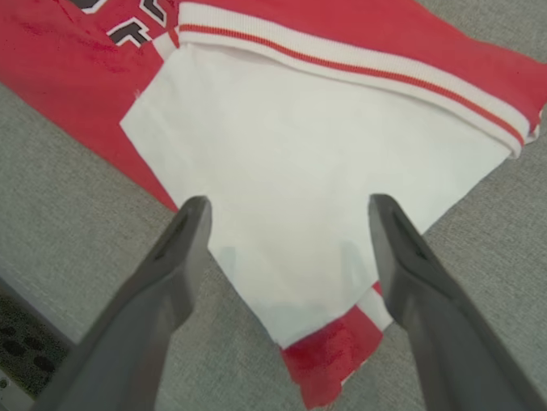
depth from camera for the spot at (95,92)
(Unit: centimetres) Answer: Maybe 19.1 cm.
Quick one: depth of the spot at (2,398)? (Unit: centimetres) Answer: Roughly 39.5 cm.
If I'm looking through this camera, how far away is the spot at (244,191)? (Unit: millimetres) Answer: The depth is 169 mm.
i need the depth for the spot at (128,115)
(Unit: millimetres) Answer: 168 mm or so.
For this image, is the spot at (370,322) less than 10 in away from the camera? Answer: Yes
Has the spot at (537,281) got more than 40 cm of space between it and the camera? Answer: No
